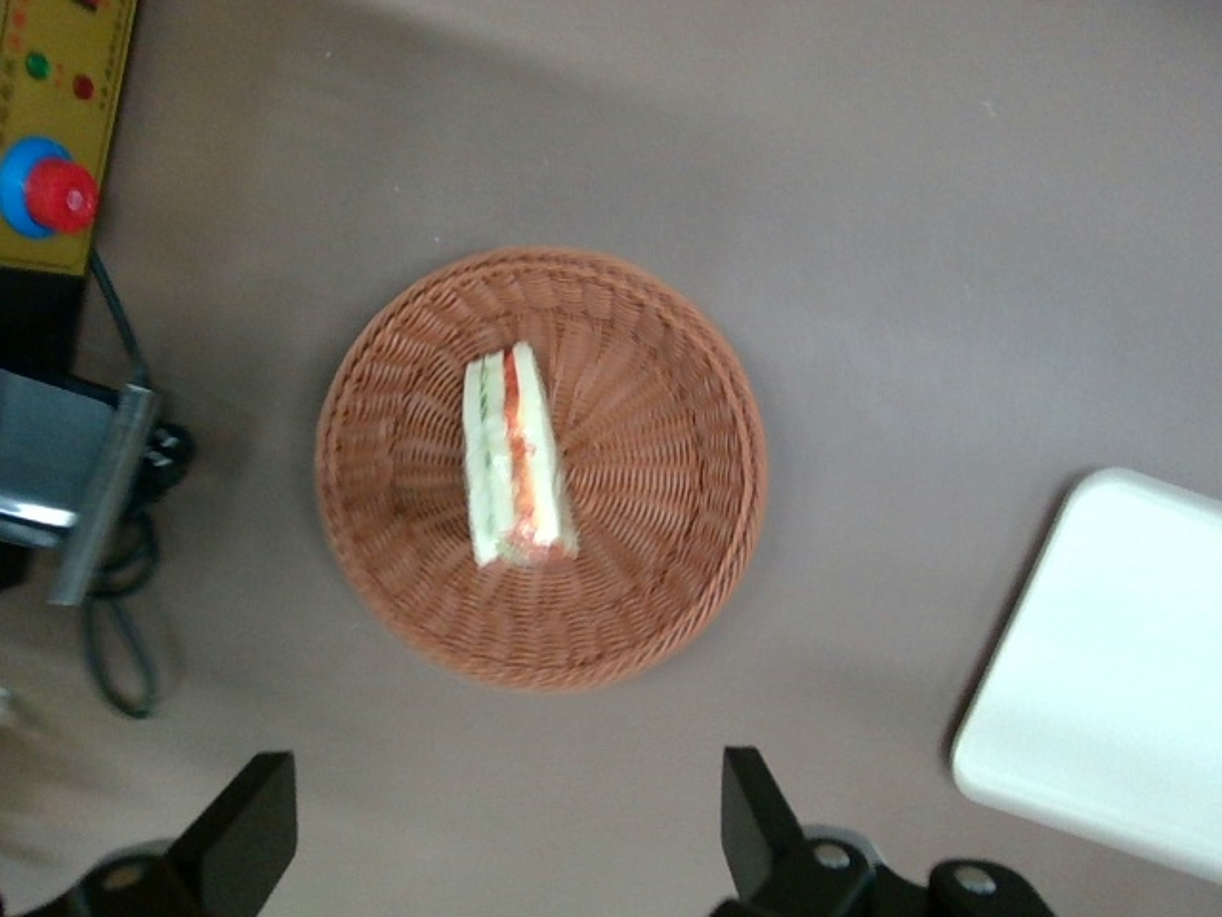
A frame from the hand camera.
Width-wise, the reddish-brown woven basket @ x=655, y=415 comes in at 0.291 m.
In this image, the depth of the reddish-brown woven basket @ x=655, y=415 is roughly 0.518 m.
